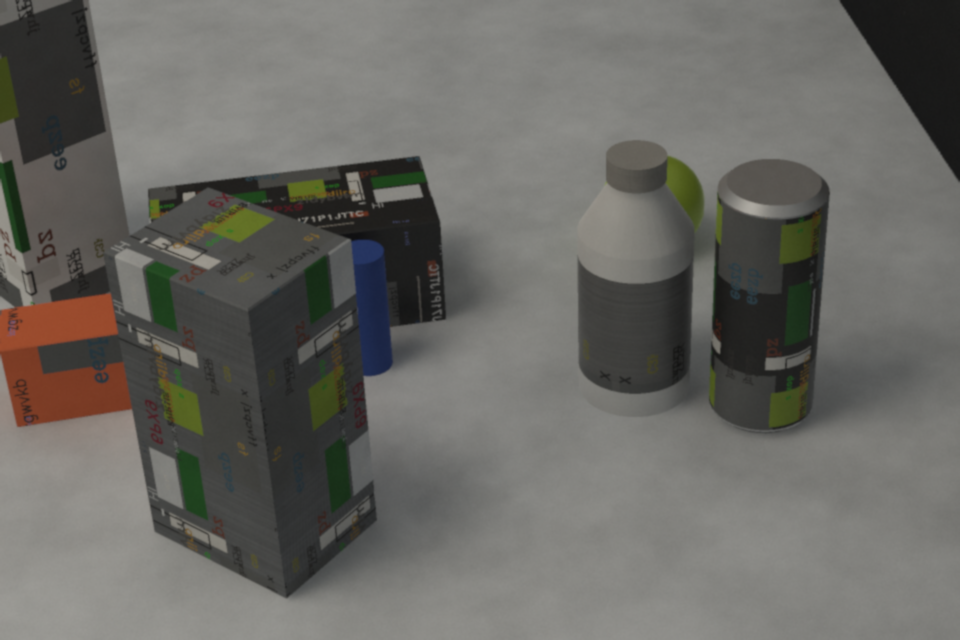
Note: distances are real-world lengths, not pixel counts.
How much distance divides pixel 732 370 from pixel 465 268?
0.705 ft

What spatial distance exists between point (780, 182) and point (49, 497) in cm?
39.0

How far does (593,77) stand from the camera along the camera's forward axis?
1251 mm

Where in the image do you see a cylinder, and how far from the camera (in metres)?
(372, 306), 0.942 metres

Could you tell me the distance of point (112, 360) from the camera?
0.930m

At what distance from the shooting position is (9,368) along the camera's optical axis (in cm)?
91.9

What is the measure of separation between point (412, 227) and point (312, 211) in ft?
0.190

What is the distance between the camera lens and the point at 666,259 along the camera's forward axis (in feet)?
2.878

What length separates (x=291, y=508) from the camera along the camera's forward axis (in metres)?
0.804

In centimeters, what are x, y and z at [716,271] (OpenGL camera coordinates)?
(11.6, 2.4, -87.9)

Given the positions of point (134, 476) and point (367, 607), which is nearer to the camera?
point (367, 607)

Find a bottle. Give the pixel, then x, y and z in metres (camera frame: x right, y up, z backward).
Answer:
(635, 287), at (0.076, 0.016, -0.883)

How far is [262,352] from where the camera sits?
2.463ft

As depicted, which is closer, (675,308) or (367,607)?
(367,607)

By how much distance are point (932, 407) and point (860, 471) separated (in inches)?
2.67

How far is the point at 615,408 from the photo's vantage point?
92.7 cm

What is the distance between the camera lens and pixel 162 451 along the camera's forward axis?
32.53 inches

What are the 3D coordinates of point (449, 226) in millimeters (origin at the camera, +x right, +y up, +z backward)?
(-19, 57, -1093)

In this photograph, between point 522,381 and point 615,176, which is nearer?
point 615,176
